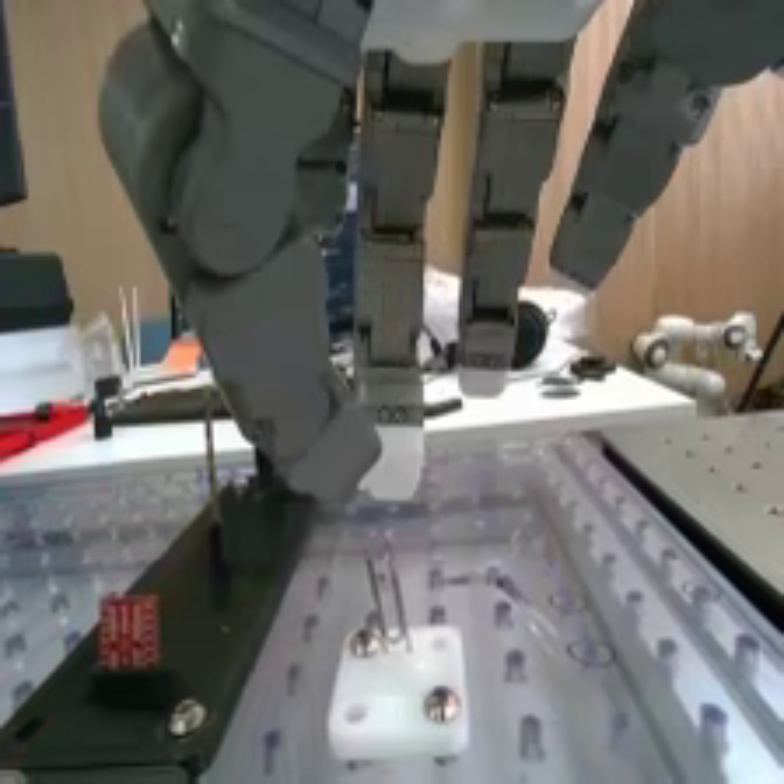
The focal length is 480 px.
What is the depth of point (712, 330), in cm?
231.0
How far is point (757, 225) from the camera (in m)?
2.49
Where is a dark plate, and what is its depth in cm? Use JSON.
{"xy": [211, 603], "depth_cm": 19.3}
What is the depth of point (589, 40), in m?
2.29
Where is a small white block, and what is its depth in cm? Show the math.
Position in the image: (376, 708)
Endpoints: (335, 696), (465, 691)
Size in pixels = sqrt((465 - 335)^2 + (696 - 691)^2) = 130 px
Actual size: about 3.9 cm
Depth = focal length * actual size / size in pixels = 480 * 3.9 / 130 = 14.4 cm
